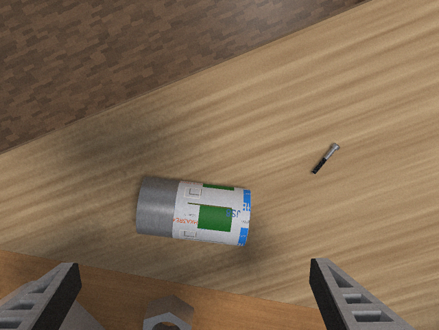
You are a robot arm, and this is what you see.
**Question:** Do I correct left or right to get aligned with the nut located at 168,313?
**Answer:** Left

**Question:** Do I correct left or right to get aligned with the bolt located at 326,157?
**Answer:** Right

**Question:** How far ahead of the fingertips, along the approach axis, is the nut located at 168,313?
**Answer:** 70 millimeters

**Question:** Given the wrist camera frame, should the end effector be moved up or down to point directly at the nut located at 168,313?
**Answer:** Down

**Question:** teleop check: sideways distance from claw to the battery located at 193,211?
**Answer:** Left 4 millimeters

**Question:** Do the fingers need to come up or go down in the wrist cam's view to aim at the bolt located at 326,157?
**Answer:** Up

**Question:** Question for the scene: gripper goes 90 millimeters ahead in its facing direction — is the battery located at 193,211 still beyond it? (yes/no)
**Answer:** No

**Question:** Estimate the distance from the camera to the bolt located at 326,157.
**Answer:** 203 millimeters

